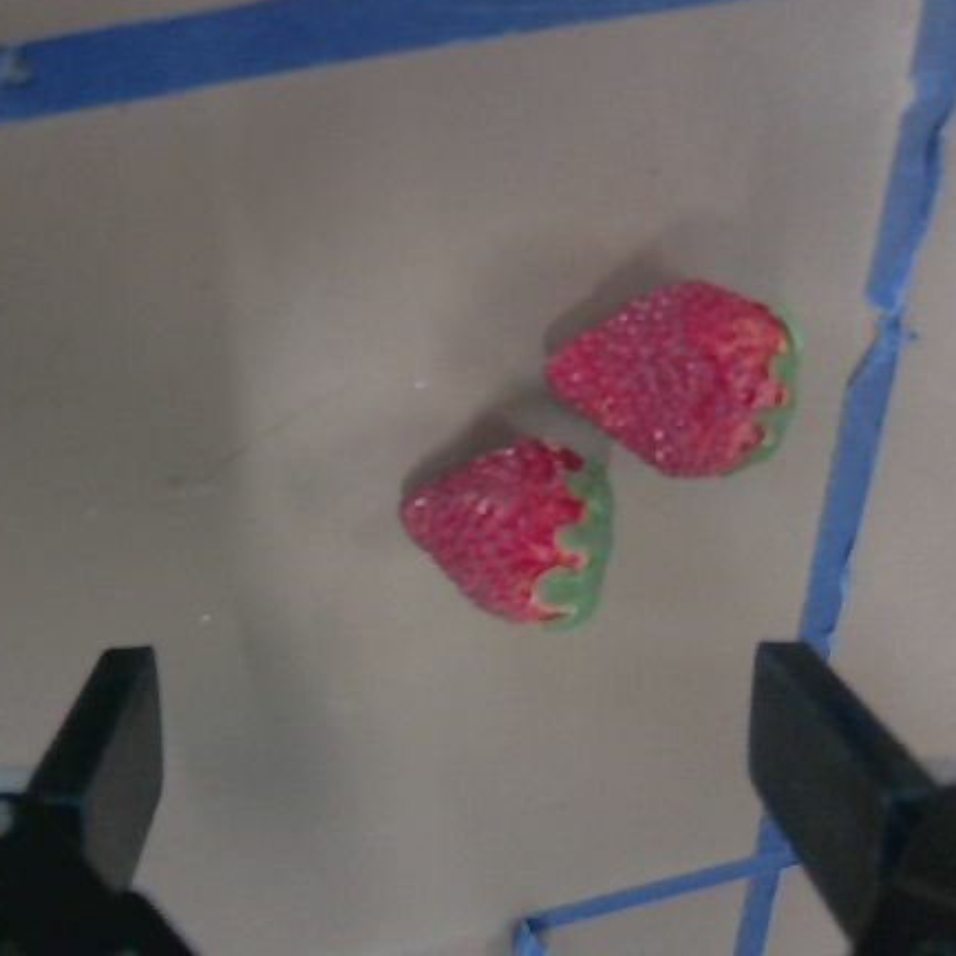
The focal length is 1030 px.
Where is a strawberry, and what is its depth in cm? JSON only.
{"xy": [517, 524], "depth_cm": 16.5}
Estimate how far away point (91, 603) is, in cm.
18.6
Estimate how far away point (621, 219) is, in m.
0.17
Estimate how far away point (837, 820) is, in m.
0.12
